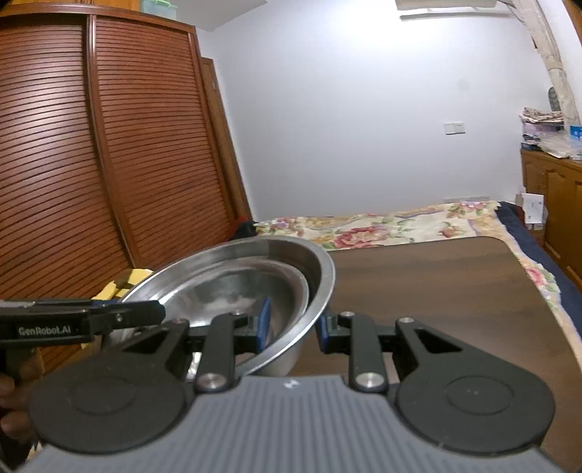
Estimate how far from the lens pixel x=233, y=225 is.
Roughly 1.551 m from the viewpoint.

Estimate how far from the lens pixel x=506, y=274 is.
Roughly 0.276 m from the viewpoint.

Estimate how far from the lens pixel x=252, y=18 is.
Roughly 1.885 m from the viewpoint.

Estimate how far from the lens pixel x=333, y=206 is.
Roughly 2.324 m from the viewpoint.

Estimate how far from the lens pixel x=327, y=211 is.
Roughly 2.367 m from the viewpoint.

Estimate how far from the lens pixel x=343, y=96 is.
Roughly 1.931 m from the viewpoint.

